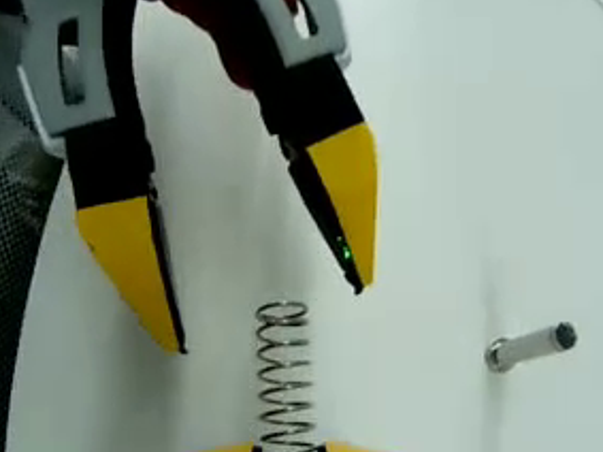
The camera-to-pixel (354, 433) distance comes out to 7.1 inches.
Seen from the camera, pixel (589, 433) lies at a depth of 7.2 inches.
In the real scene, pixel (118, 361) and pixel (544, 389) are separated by 8.2 inches, point to point.
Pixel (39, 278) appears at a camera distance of 7.9 inches.
